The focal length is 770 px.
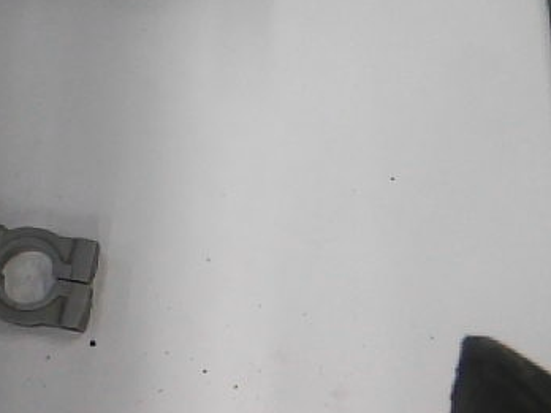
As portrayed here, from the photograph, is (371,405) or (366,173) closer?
(371,405)

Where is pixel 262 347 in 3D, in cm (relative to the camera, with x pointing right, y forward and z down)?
(-0.6, 32.6, 5.9)

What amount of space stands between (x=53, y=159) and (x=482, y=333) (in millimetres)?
201

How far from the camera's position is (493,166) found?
36.8cm

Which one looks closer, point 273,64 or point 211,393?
point 211,393

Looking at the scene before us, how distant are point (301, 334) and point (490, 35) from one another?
0.18m

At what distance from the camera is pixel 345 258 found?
1.128 feet

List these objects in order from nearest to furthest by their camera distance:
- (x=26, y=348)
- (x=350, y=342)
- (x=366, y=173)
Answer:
(x=26, y=348)
(x=350, y=342)
(x=366, y=173)

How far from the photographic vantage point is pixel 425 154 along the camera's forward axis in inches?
14.41

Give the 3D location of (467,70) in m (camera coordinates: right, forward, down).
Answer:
(0.091, 0.384, -0.065)

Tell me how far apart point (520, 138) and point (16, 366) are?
24.7 cm

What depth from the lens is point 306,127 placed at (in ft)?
1.19

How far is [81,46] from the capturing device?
36.2cm

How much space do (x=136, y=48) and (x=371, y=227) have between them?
5.43 inches

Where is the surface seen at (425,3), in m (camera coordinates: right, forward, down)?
(0.073, 0.394, -0.100)

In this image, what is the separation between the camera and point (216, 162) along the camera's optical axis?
0.35 m

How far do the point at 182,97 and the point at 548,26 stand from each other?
184 millimetres

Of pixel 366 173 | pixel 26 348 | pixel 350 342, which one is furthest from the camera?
pixel 366 173

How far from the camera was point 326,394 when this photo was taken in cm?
32.3

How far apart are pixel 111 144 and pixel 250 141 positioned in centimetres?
6.4

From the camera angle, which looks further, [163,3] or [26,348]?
[163,3]

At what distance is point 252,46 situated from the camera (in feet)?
1.23

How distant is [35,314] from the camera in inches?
12.10
